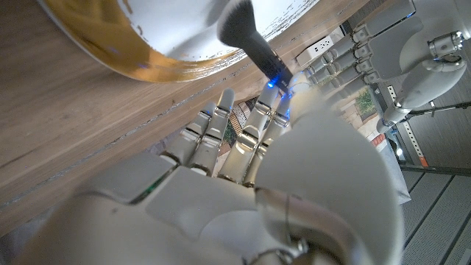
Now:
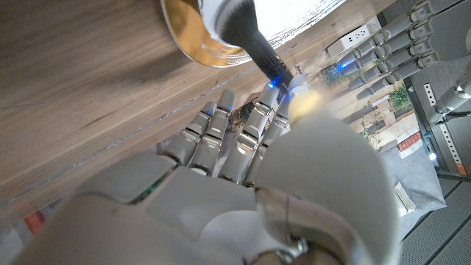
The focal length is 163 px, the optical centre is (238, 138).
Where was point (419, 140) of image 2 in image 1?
[384, 140]
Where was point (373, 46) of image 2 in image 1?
[325, 63]
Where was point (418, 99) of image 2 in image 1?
[384, 100]
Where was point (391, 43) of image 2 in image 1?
[341, 60]
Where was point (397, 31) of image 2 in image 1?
[343, 50]
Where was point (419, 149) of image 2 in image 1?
[385, 149]
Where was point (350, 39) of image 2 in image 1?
[316, 49]
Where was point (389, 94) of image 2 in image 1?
[355, 99]
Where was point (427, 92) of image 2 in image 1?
[390, 93]
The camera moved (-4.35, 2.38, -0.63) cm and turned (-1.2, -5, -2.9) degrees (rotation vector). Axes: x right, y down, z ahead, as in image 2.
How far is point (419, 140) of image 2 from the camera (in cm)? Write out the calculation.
Same point in image 1: (384, 140)
Lens distortion: small
Without the rotation = (384, 140) rotated by (1.2, 5, 2.9) degrees = (412, 145)
Disparity in x = 412 − 419 = -7 px, too small to triangulate
Estimated depth ≈ 75.1 cm
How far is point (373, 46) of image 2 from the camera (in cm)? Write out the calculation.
Same point in image 1: (325, 63)
Lens distortion: small, but non-square pixels can throw off triangulation
Estimated depth ≈ 25.9 cm
